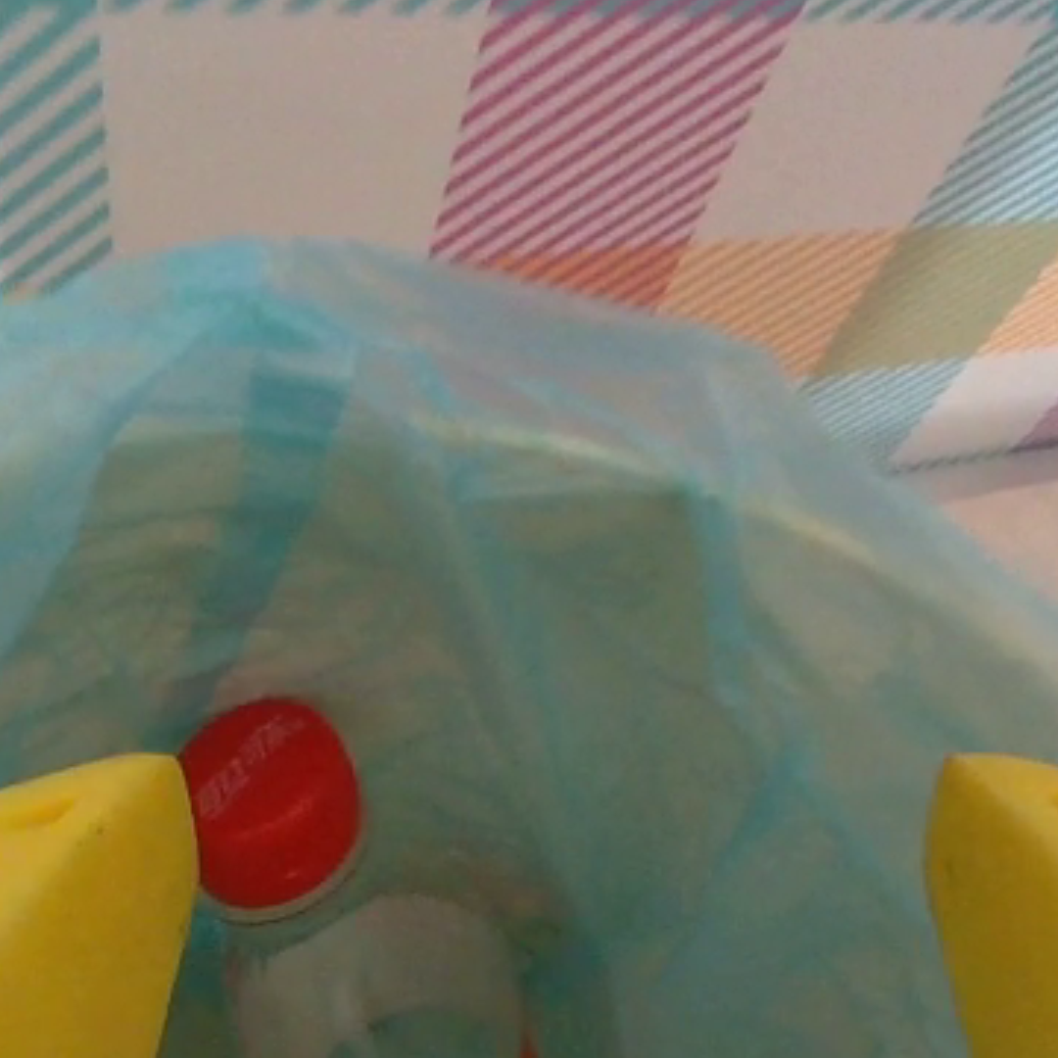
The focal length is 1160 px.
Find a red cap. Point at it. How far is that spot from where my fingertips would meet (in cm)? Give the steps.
Where the fingertips would meet: at (560, 816), depth ≈ 9.3 cm
Red cap: at (277, 803), depth ≈ 18.0 cm
Ahead = object depth - fingertip depth = 18.0 - 9.3 = 8.7 cm
Right of the fingertips ≈ -4.4 cm
Down from the fingertips ≈ 3.1 cm
Straight-line distance = √(ahead² + right² + down²) = √(8.7² + (-4.4)² + 3.1²) = 10.2 cm
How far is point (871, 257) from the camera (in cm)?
41.6
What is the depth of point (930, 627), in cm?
14.1
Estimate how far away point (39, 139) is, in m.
0.26
